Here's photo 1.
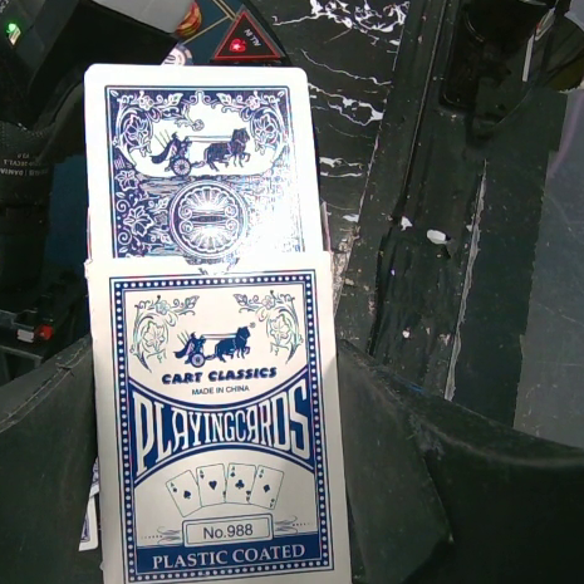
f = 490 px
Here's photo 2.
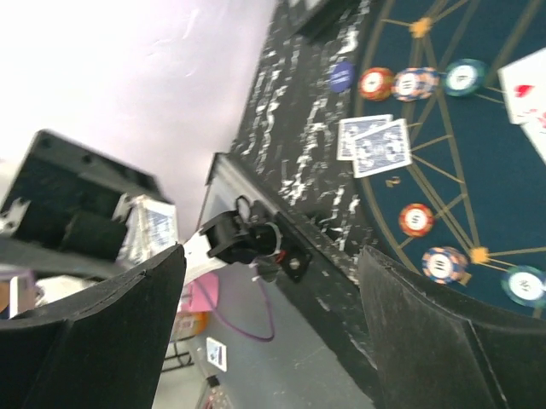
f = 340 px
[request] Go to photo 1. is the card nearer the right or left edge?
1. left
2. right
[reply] 1
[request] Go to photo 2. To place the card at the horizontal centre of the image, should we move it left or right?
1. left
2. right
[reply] 1
